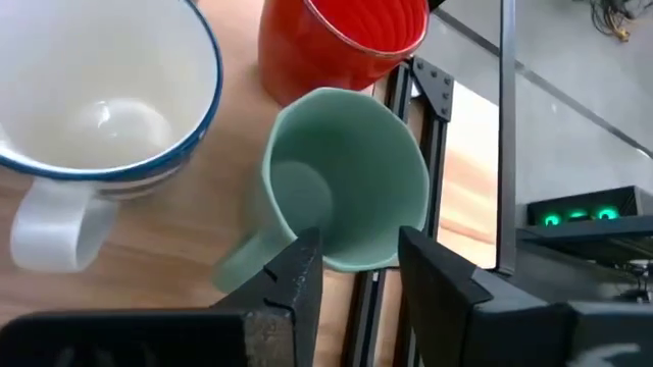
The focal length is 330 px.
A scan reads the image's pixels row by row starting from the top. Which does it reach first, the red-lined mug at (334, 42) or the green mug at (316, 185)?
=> the red-lined mug
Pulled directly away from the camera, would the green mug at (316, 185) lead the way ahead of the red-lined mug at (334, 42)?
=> yes
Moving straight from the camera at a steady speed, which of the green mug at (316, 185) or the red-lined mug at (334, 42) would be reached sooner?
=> the red-lined mug
